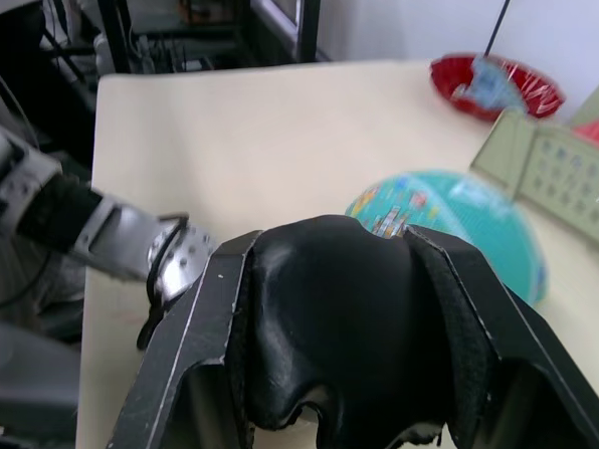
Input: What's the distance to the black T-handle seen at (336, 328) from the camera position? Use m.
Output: 0.070 meters
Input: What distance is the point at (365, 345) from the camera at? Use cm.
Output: 6.9 centimeters
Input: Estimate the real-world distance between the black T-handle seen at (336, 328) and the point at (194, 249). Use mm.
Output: 263 millimeters
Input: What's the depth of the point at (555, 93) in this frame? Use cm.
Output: 66.9 centimeters
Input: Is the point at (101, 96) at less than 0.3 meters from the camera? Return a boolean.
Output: False
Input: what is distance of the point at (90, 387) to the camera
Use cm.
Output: 32.9 centimeters
